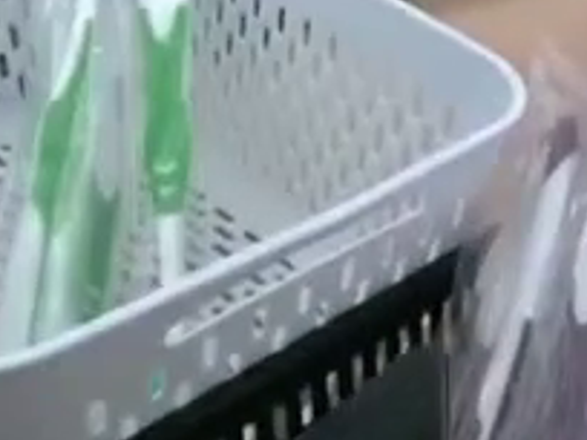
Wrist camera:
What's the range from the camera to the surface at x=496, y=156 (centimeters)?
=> approx. 19.9 centimeters
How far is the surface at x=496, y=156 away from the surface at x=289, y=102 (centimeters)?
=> approx. 9.3 centimeters
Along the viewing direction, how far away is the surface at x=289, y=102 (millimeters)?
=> approx. 279 millimeters
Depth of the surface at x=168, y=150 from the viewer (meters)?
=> approx. 0.244 meters
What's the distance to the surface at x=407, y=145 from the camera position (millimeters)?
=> approx. 247 millimeters
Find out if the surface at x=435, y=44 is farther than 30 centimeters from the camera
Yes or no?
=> no
